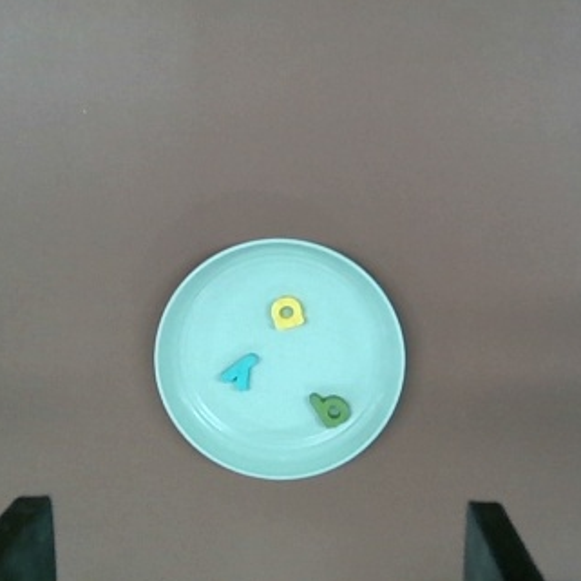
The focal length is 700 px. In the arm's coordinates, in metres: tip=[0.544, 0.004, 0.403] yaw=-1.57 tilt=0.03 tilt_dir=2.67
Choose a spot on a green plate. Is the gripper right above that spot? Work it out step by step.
Green plate: at (272, 437)
Spot straight below the gripper: (300, 265)
Offset right in the picture ≈ -0.026 m
Offset up in the picture ≈ -0.145 m
Picture right, in the arm's axes = (cos(yaw), sin(yaw)) = (cos(-1.57), sin(-1.57)) = (0.001, -1.000)
Picture up, in the arm's axes = (-sin(yaw), cos(yaw)) = (1.000, 0.001)
Move = offset right × picture right + offset up × picture up = -0.026 × (0.001, -1.000) + (-0.145) × (1.000, 0.001) = (-0.145, 0.026) m
Target = tip + move = (0.544, 0.004) + (-0.145, 0.026) = (0.399, 0.030) m
Distance to move = √((-0.145)² + 0.026²) = 0.147 m
Lined up (within 0.02 m)? 0.147 ≥ 0.02, so no
